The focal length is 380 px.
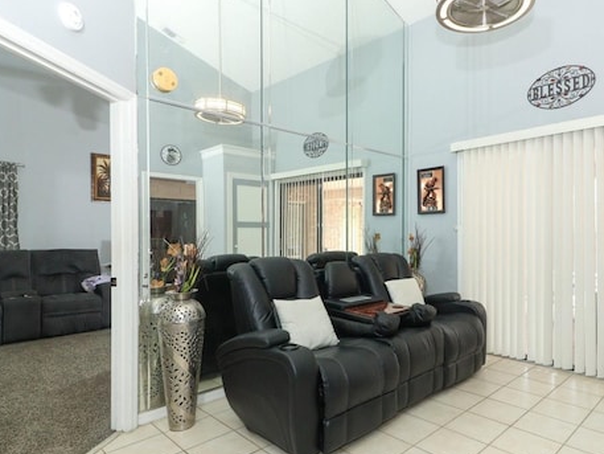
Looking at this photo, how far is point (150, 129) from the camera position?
2.97m

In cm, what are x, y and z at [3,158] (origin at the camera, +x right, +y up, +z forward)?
(-405, 94, 580)

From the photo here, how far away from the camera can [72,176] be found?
20.7 feet

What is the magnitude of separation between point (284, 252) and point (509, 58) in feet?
10.6

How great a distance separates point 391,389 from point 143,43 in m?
3.03

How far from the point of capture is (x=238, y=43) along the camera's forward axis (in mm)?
3709

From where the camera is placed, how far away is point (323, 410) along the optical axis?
7.12ft

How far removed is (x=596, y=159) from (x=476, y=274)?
1.66 meters

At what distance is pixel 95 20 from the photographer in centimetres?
254

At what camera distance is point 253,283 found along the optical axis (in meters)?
2.79

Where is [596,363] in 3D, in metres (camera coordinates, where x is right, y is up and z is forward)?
(2.75, -1.27, 3.17)

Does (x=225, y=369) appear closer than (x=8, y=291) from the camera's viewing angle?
Yes

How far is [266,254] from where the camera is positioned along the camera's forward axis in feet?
12.2

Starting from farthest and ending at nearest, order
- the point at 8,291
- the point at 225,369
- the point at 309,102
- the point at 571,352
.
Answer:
the point at 8,291 → the point at 309,102 → the point at 571,352 → the point at 225,369

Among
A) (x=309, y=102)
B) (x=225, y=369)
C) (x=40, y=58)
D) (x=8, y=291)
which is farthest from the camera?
(x=8, y=291)

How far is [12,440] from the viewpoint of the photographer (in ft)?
8.68

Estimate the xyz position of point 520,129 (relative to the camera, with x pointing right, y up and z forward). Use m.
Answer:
(2.34, 1.05, 3.79)

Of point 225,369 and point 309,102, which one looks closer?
point 225,369

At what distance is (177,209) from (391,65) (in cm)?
349

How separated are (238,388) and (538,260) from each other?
3.10 m

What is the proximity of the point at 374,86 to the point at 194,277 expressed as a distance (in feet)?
11.2

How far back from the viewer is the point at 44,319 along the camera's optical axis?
5.19 metres

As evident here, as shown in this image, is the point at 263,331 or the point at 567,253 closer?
the point at 263,331
